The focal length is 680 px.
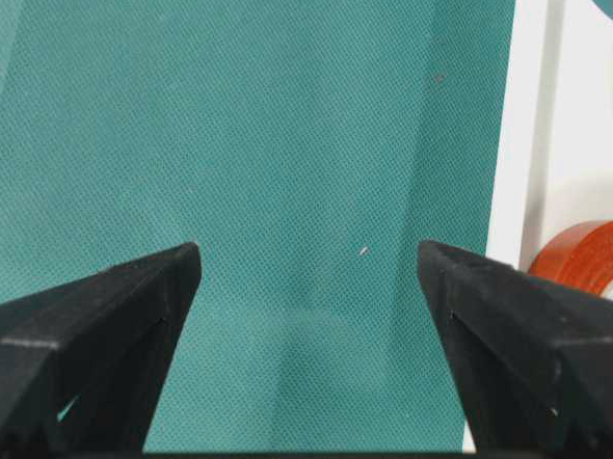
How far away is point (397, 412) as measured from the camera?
23.6cm

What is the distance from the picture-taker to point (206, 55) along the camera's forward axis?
0.231 metres

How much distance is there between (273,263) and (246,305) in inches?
0.67

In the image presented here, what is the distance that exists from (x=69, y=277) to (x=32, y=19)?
3.32 inches

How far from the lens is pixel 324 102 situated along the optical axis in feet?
0.786

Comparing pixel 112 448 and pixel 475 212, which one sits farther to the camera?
pixel 475 212

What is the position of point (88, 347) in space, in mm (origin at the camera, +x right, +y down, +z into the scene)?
(-32, 17, 98)

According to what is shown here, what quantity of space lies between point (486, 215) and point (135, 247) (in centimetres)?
12.7

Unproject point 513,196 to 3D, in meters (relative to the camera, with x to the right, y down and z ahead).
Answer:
(0.064, -0.010, 0.207)

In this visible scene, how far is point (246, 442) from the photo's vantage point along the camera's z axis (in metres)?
0.223

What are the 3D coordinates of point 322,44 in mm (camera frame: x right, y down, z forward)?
(6, -66, 241)

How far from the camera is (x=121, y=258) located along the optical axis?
21.8 cm

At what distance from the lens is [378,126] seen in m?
0.244

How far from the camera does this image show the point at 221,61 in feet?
0.762

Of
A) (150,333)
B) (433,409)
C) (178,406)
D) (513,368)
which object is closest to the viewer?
(513,368)

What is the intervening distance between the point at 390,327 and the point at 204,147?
90 mm

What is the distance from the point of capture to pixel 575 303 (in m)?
0.102

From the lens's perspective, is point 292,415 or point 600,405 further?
point 292,415

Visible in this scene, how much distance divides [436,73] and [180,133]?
0.097 metres

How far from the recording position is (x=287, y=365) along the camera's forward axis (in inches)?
9.01

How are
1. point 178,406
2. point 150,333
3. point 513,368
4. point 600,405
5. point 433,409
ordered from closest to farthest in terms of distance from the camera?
1. point 600,405
2. point 513,368
3. point 150,333
4. point 178,406
5. point 433,409

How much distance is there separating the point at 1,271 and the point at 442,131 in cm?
15.8

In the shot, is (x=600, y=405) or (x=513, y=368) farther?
(x=513, y=368)
